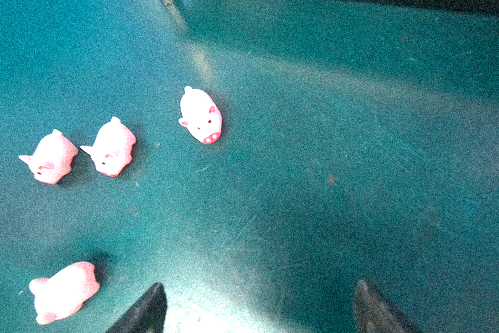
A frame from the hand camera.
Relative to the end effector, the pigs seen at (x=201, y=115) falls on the left.
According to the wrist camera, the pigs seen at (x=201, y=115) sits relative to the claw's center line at 0.04 m up.
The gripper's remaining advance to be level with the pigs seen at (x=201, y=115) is 0.13 m.
